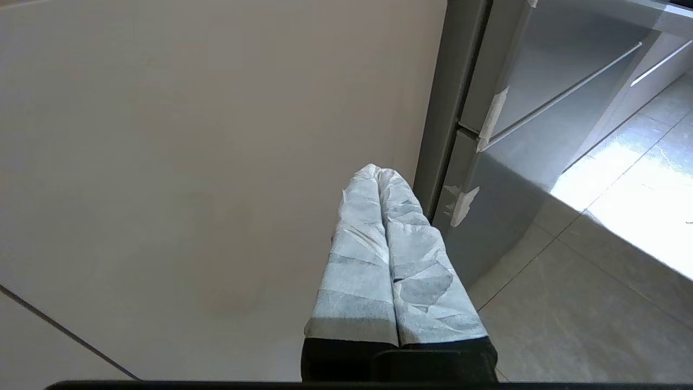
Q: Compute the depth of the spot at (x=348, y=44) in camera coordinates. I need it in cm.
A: 37.6 cm
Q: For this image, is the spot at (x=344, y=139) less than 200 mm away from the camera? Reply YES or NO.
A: NO
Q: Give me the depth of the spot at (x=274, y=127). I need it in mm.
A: 376 mm
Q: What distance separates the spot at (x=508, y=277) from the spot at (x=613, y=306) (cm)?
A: 32.1 cm
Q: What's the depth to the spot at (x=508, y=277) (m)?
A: 1.165 m
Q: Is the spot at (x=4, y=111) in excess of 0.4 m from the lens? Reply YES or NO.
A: NO
